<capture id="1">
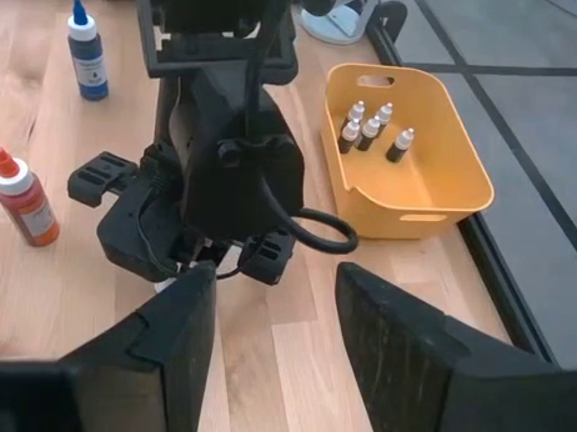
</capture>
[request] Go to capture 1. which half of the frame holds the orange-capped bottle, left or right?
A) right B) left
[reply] B)
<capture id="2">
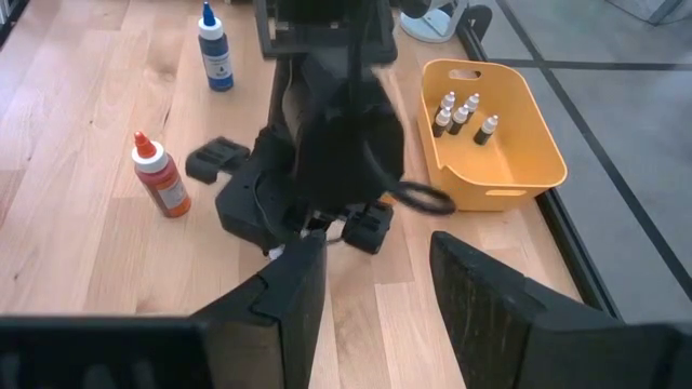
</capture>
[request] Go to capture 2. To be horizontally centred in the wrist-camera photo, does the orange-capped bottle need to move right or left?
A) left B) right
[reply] B)
